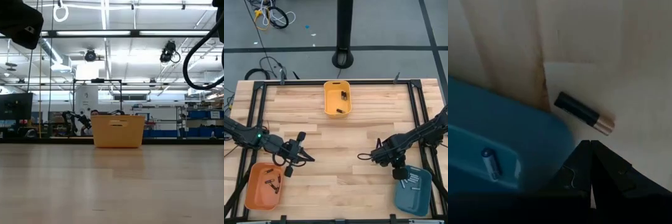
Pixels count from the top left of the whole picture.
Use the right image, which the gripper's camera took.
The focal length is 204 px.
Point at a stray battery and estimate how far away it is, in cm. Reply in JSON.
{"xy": [585, 112], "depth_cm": 13.5}
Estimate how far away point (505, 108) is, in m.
0.127
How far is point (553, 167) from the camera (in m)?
0.118
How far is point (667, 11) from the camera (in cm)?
9.4
